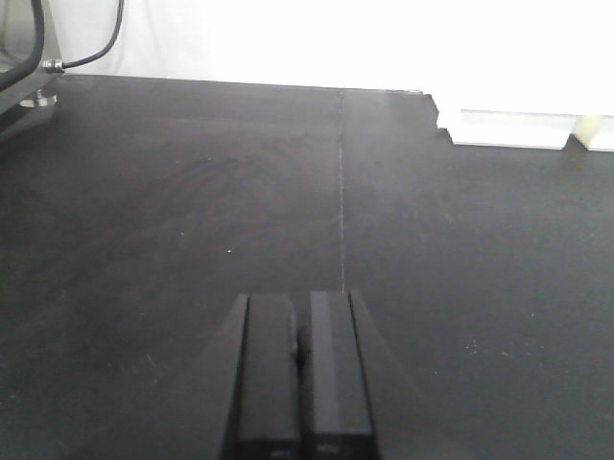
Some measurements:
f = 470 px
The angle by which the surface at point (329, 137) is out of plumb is 90°.
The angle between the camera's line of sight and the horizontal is 35°.
